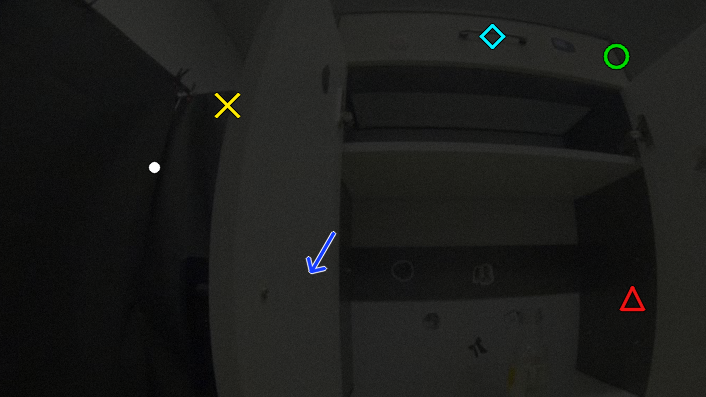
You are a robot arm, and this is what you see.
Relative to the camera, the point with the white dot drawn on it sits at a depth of 107.5 cm.
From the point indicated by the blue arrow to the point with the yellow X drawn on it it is 122.5 cm.
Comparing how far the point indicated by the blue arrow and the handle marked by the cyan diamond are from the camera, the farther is the handle marked by the cyan diamond.
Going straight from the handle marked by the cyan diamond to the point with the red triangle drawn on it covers 57.5 cm.
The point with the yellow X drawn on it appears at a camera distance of 127.9 cm.
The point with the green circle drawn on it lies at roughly 46.5 cm from the camera.
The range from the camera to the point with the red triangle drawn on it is 39.9 cm.
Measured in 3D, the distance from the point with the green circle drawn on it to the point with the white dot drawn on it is 138.8 cm.
